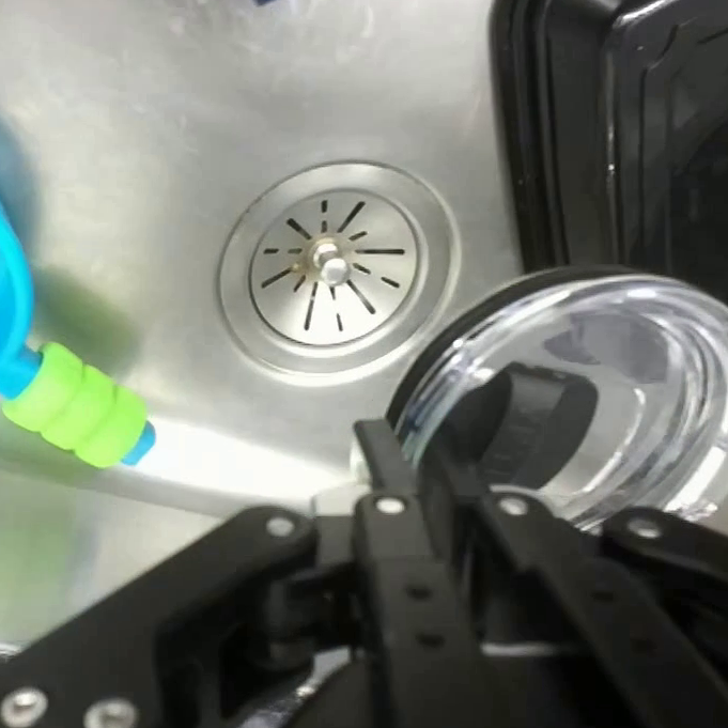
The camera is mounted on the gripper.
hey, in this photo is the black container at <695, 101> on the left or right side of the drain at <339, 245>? right
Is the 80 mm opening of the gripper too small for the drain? yes
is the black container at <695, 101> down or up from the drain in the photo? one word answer up
